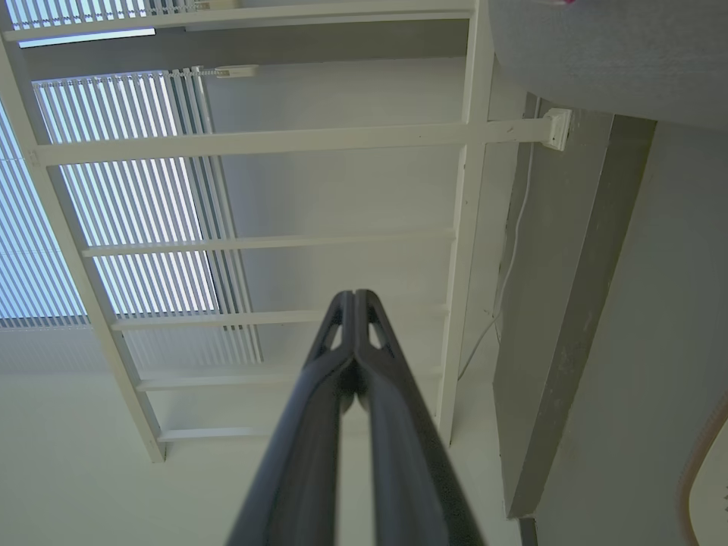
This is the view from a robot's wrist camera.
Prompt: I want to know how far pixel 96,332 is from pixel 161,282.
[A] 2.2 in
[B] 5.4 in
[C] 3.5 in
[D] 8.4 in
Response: [D] 8.4 in

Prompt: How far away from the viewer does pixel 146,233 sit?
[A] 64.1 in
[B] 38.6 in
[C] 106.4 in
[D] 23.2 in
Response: [B] 38.6 in

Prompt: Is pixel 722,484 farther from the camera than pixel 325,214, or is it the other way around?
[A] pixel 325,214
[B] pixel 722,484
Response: [A] pixel 325,214

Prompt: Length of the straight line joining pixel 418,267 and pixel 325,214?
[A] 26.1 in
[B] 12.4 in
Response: [B] 12.4 in

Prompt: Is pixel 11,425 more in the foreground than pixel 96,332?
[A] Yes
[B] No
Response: [B] No

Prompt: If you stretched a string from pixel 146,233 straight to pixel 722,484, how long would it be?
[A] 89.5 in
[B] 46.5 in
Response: [B] 46.5 in

